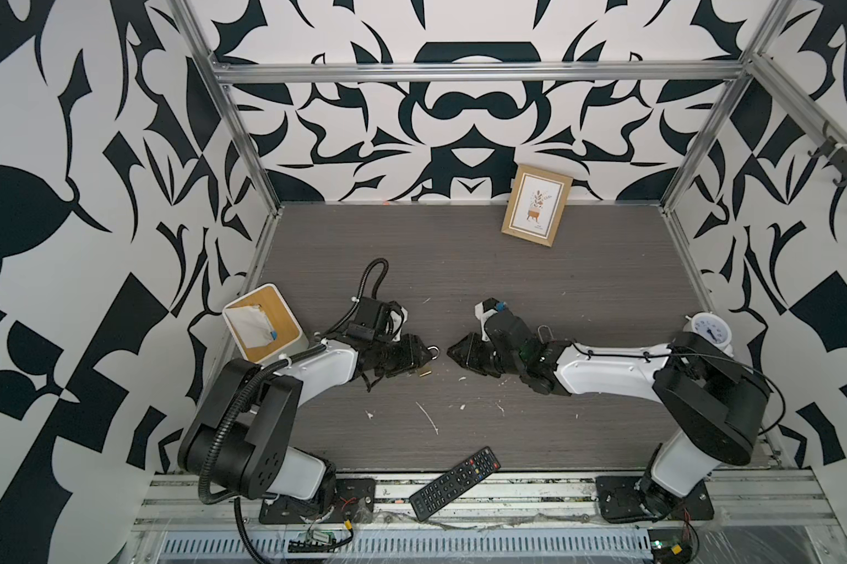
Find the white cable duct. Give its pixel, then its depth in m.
(351, 543), 0.714 m
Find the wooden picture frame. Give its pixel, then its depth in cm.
(535, 199), 111.8 cm
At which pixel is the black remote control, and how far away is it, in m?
(433, 498), 0.740 m
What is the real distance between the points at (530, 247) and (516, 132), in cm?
31.1
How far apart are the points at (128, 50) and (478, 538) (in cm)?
104.2
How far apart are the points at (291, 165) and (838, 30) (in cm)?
123.2
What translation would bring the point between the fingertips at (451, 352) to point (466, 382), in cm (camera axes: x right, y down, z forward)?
3.3, 7.0, 2.4
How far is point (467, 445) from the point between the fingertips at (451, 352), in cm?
18.1
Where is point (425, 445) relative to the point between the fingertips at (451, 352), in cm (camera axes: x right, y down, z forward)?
-5.1, 17.1, -5.3
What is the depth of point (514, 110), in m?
1.058
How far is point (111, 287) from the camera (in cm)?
70.9
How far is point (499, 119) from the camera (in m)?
1.088
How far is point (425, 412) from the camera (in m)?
0.863
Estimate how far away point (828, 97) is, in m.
0.757
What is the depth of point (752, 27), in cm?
89.9
